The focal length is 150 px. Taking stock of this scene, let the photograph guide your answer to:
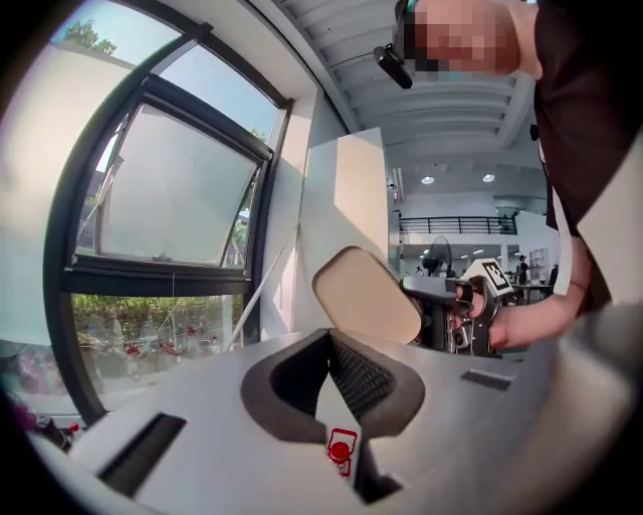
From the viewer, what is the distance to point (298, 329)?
69.0cm

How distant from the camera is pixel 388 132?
1.596 meters

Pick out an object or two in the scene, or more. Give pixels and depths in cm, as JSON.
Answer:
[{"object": "container", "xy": [368, 295], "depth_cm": 21.1}]

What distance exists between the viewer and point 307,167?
78.4 centimetres

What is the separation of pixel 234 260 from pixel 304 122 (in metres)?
1.075

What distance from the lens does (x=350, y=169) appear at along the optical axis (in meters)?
0.651

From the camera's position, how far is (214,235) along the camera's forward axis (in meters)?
0.837

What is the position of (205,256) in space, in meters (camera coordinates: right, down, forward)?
(-0.749, 0.013, 0.813)

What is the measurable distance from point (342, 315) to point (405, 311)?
0.092 metres

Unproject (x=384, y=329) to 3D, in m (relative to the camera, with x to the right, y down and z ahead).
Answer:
(0.086, 0.107, 0.196)

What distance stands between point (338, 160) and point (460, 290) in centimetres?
75.1

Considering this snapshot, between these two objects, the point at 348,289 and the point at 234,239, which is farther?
the point at 234,239

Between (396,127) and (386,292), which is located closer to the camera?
(386,292)

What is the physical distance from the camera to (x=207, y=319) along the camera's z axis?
0.787 meters

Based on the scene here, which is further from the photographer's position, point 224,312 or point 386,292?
point 224,312

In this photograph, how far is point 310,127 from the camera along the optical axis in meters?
0.830

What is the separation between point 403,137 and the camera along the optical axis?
163.0cm

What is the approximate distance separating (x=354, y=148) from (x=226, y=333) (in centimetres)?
138.4
